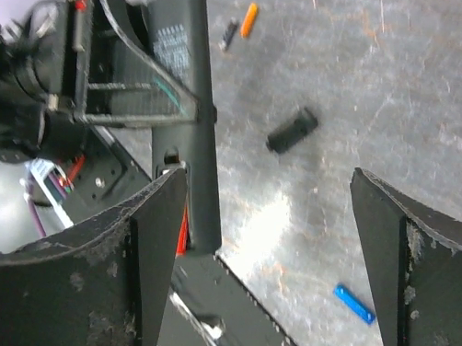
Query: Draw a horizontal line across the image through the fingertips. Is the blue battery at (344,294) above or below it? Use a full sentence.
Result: In the image, the blue battery at (344,294) is below the fingertips.
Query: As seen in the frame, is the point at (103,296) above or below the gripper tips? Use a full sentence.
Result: In the frame, the point at (103,296) is below the gripper tips.
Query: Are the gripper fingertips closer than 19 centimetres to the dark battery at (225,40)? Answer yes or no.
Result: no
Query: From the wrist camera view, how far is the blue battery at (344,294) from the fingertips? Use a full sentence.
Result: From the fingertips, the distance to the blue battery at (344,294) comes to 24 centimetres.
